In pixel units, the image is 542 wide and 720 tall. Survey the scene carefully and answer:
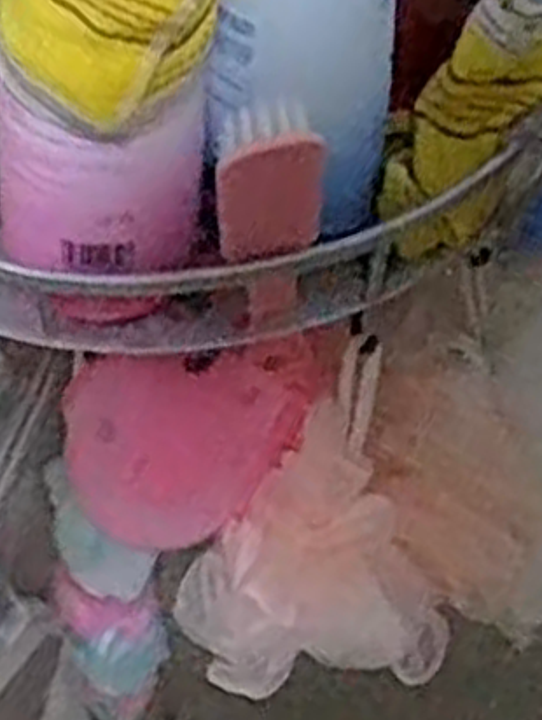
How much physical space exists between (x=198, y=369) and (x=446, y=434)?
4.50 inches

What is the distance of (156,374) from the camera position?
0.496m

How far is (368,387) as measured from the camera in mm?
507

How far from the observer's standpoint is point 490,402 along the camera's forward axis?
1.745 ft

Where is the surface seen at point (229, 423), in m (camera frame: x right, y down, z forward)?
(-0.017, 0.025, 0.505)

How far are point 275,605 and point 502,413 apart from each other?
124 mm

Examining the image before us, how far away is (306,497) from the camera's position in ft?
1.660

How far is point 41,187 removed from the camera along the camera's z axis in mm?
417

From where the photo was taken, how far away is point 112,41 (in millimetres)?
363

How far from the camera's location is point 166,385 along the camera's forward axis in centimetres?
49.8

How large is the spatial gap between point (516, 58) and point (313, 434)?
163 millimetres

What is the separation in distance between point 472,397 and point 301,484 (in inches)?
3.26

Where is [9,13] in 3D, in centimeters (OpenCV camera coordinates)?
(-7.9, -10.4, 37.6)

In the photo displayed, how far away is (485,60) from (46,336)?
184 mm

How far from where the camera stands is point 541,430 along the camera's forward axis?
0.536 m

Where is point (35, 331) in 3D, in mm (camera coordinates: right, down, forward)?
(-86, -11, 460)

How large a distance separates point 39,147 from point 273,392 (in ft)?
0.489

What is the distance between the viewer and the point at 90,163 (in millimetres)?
399
